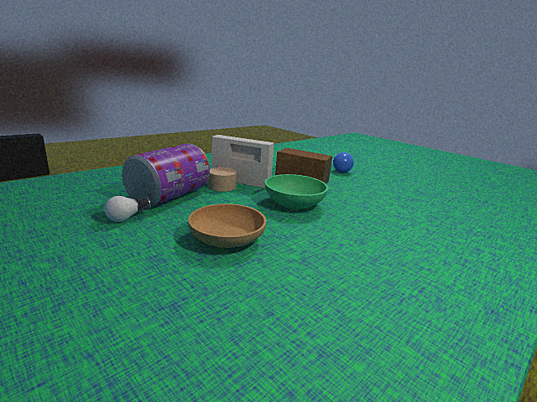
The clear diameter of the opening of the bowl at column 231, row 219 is 8.5 centimetres.
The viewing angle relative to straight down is 68 deg.
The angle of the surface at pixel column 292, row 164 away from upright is 0 deg.
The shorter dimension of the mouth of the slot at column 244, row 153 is 2.5 centimetres.
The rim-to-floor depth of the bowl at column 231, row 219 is 2.3 centimetres.
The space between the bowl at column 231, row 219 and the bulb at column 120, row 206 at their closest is 7.1 centimetres.
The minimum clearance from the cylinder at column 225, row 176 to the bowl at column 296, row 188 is 6.1 centimetres.
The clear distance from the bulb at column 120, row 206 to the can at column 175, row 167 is 0.5 centimetres.
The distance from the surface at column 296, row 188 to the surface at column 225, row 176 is 11.8 centimetres.
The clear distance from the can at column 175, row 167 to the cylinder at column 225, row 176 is 1.0 centimetres.
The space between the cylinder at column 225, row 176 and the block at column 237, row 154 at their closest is 0.8 centimetres.
